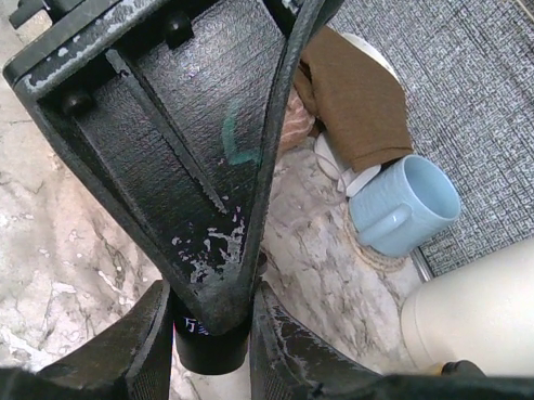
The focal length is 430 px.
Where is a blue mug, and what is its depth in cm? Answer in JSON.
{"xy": [409, 203], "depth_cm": 46.1}
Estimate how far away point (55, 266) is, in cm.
33.7
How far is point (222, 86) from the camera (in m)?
0.105
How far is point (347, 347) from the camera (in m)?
0.437
